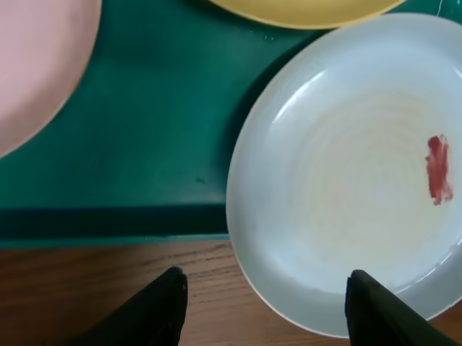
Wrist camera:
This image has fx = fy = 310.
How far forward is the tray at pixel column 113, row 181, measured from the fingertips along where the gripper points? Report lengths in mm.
81 millimeters

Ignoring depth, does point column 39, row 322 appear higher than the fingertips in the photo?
no

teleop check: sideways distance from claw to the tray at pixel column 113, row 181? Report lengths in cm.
left 8.4 centimeters

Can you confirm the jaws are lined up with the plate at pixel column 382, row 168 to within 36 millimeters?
no

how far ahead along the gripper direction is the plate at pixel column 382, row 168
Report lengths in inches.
4.0 inches

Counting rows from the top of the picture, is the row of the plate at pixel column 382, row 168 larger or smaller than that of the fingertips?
smaller

